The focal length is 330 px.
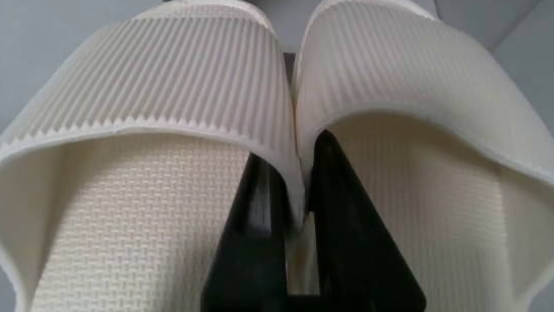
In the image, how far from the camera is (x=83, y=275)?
0.113 m

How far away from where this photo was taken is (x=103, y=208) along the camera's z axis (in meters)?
0.122

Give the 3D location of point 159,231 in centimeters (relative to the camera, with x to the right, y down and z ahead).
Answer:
(-4.3, 2.7, 11.9)

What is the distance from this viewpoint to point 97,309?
10.7 centimetres

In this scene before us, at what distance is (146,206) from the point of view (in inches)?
4.84

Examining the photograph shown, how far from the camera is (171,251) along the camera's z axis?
0.375ft

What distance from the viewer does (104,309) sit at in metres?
0.107

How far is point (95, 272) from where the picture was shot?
0.114m

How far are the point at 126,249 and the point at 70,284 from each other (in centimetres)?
2.1

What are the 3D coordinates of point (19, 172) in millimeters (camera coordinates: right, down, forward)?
(-81, 5, 101)

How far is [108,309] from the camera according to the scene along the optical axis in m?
0.107

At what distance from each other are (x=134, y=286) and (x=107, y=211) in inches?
1.18

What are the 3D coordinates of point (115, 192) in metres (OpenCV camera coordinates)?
(-0.062, 0.014, 0.124)

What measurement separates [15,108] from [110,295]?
327 millimetres

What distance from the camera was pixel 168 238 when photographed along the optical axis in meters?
0.117
